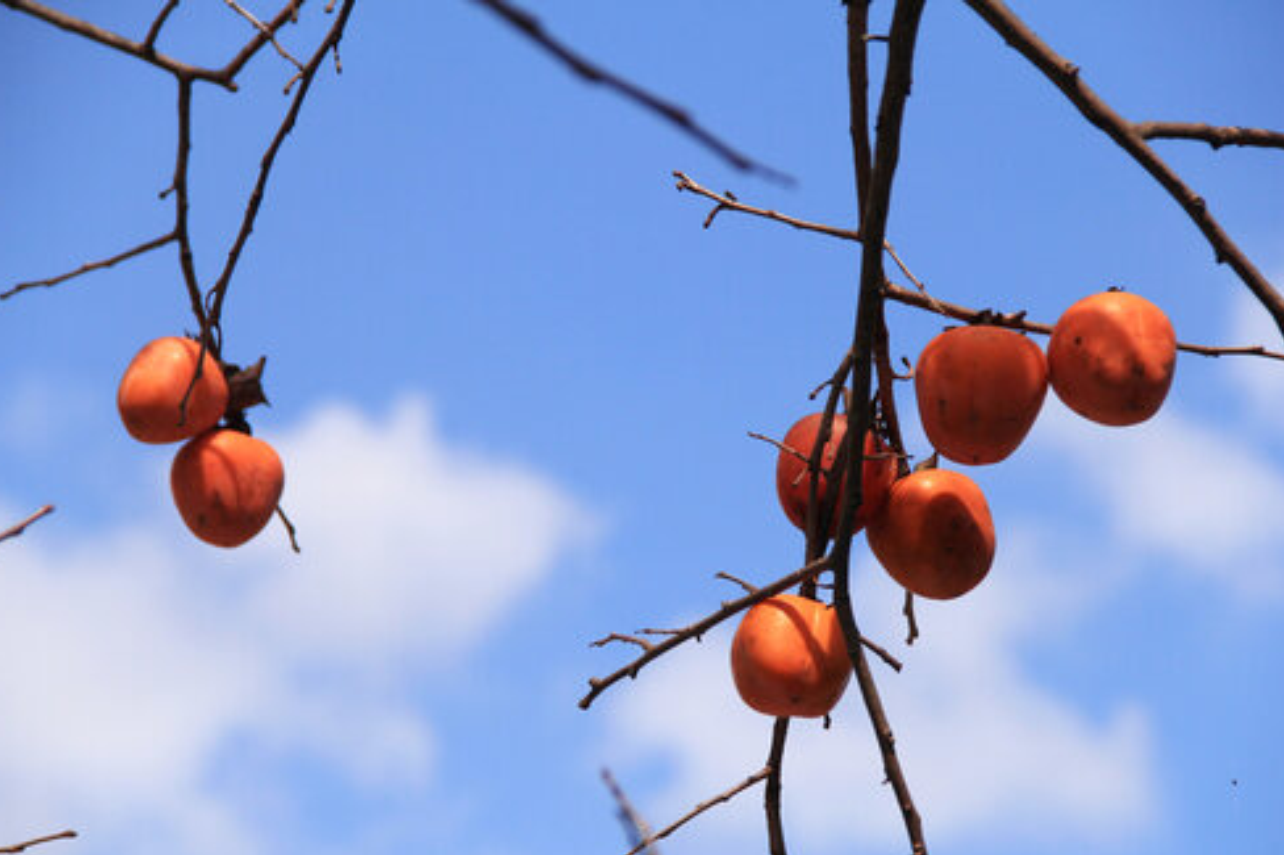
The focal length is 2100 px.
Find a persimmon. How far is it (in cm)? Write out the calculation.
Pixel: (980, 390)
Opposite edges: (953, 459), (1003, 330)
Size in pixels = sqrt((1003 - 953)^2 + (459 - 330)^2) = 138 px
Actual size: about 7.0 cm
Depth = focal length * actual size / size in pixels = 2100 * 7.0 / 138 = 106.5 cm
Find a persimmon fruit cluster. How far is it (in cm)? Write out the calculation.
Pixel: (940, 501)
Opposite edges: (735, 674), (1135, 295)
Size in pixels = sqrt((1135 - 735)^2 + (674 - 295)^2) = 551 px
Actual size: about 28.1 cm
Depth = focal length * actual size / size in pixels = 2100 * 28.1 / 551 = 107.1 cm
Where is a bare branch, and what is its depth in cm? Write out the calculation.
Pixel: (701, 630)
Opposite edges: (577, 703), (824, 559)
Size in pixels = sqrt((824 - 577)^2 + (703 - 559)^2) = 286 px
Actual size: about 14.4 cm
Depth = focal length * actual size / size in pixels = 2100 * 14.4 / 286 = 105.7 cm
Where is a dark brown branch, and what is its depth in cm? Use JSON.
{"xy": [1043, 330], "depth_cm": 109.5}
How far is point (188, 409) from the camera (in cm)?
109.8
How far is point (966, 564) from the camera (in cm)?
107.3
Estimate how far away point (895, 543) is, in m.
1.08
